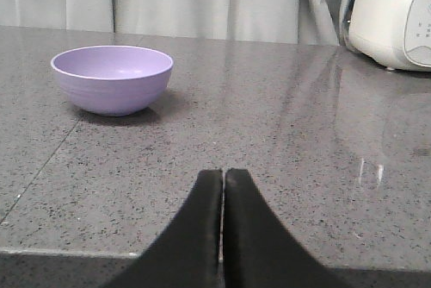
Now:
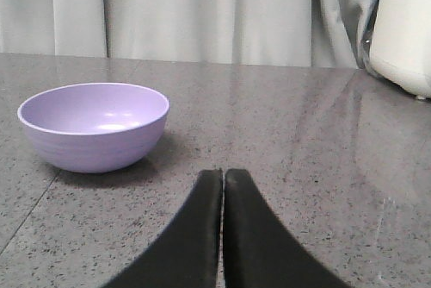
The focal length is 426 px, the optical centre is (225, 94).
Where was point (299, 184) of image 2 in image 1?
[278, 127]
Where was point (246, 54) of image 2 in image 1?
[239, 31]
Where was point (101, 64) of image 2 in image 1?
[109, 37]
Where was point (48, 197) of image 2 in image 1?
[77, 131]
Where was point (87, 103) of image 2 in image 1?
[103, 62]
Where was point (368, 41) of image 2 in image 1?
[349, 21]
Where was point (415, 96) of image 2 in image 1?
[386, 67]
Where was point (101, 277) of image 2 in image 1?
[124, 178]
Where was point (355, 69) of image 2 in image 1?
[337, 46]
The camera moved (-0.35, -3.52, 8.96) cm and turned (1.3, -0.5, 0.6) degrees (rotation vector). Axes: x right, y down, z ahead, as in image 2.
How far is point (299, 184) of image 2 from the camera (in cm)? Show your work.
Match in image 1: (278, 127)
Lens distortion: small
Corrected for the turn = (278, 127) rotated by (-1.3, 0.5, -0.6) degrees = (282, 136)
Parallax in y = 136 − 184 = -48 px
Pixels from centre = 136 − 94 = 42 px
Depth = (focal length × move down − pixels from centre × move ahead) ÷ parallax = (426 × (-3.52) − 42 × 8.96) ÷ (-48) = (-1499.52 − 376.32) ÷ (-48) = -1875.84 ÷ (-48) = 39.1 cm
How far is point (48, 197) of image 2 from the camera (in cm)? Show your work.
Match in image 1: (77, 131)
Lens distortion: small
Corrected for the turn = (77, 131) rotated by (-1.3, 0.5, -0.6) degrees = (81, 142)
Parallax in y = 142 − 197 = -55 px
Pixels from centre = 142 − 94 = 48 px
Depth = (focal length × move down − pixels from centre × move ahead) ÷ parallax = (426 × (-3.52) − 48 × 8.96) ÷ (-55) = (-1499.52 − 430.08) ÷ (-55) = -1929.6 ÷ (-55) = 35.1 cm
